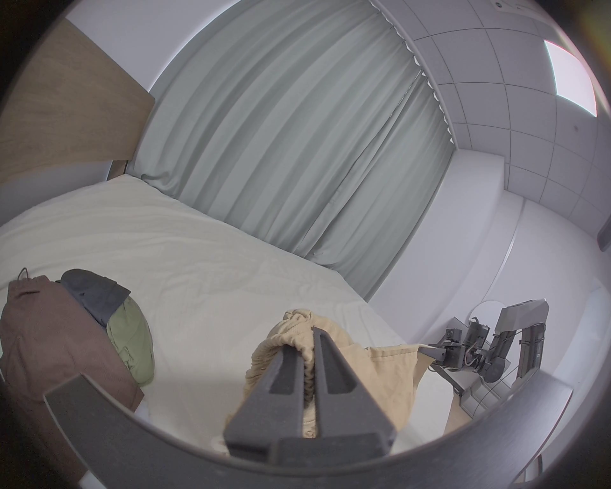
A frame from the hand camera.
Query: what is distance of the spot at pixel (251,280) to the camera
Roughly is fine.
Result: Approximately 64 cm
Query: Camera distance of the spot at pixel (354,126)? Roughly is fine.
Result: Approximately 113 cm
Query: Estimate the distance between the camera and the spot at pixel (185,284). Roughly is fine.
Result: Approximately 40 cm
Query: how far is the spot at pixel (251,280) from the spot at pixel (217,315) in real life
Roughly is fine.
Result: Approximately 26 cm
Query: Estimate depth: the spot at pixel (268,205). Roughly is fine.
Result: Approximately 117 cm
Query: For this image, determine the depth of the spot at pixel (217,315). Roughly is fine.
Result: Approximately 39 cm
